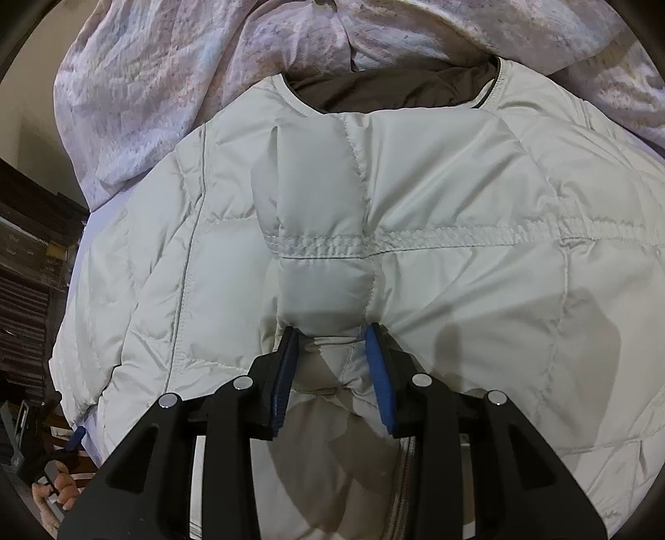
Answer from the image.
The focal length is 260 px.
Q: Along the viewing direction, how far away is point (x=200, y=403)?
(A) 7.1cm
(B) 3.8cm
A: (A) 7.1cm
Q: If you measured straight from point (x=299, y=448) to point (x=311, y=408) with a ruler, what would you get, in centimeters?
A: 2.3cm
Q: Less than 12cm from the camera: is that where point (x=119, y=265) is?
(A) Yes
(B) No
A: (B) No
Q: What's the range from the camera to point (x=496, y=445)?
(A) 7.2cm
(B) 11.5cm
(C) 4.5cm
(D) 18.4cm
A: (C) 4.5cm
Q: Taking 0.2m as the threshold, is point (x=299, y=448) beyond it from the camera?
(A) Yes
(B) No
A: (B) No
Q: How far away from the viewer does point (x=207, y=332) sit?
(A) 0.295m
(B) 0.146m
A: (B) 0.146m
